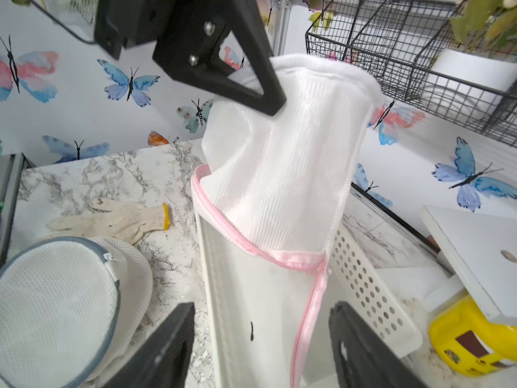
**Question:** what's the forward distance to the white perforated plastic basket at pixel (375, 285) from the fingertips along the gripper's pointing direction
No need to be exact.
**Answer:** 17 centimeters.

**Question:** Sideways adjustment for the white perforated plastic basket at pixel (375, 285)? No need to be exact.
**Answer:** Right: 17 centimeters.

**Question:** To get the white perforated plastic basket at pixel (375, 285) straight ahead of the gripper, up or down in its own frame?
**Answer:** Down.

